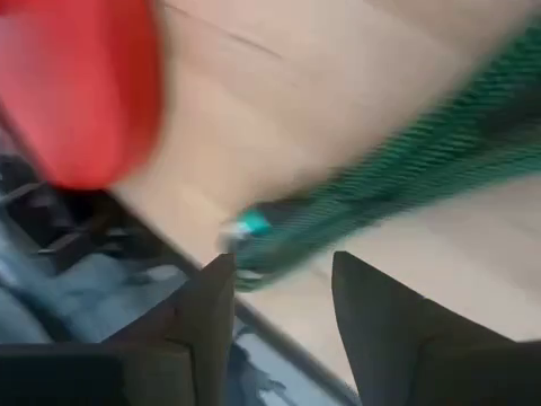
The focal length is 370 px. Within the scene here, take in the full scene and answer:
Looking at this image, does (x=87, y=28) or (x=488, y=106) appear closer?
(x=488, y=106)

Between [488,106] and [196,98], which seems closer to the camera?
[488,106]

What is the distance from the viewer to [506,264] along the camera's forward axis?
0.349 feet

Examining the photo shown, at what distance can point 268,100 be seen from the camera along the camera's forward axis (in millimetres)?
121

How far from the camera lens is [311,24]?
10.2cm

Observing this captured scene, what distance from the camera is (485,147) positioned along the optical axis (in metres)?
0.084

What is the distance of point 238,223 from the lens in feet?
0.458

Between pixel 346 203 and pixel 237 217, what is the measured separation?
0.060m

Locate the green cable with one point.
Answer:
(424,169)

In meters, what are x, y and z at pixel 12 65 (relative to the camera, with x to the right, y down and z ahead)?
(-0.099, -0.053, 0.135)

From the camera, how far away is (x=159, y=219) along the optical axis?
0.194 meters

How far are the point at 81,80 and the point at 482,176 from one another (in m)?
0.129

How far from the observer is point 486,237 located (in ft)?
0.347

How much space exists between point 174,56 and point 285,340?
0.458 ft

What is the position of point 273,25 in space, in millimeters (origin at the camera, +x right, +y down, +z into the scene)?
(1, -52, 108)

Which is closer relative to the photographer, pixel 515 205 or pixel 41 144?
pixel 515 205

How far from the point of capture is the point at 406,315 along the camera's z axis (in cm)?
6.9
